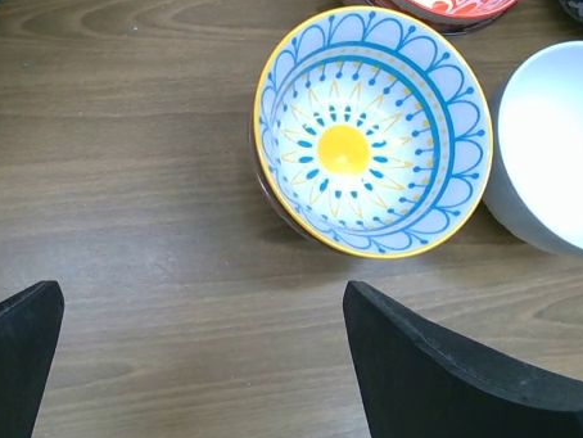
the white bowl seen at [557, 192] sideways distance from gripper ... Right by 20.7 centimeters
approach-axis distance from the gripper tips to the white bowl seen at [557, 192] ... 12.7 centimeters
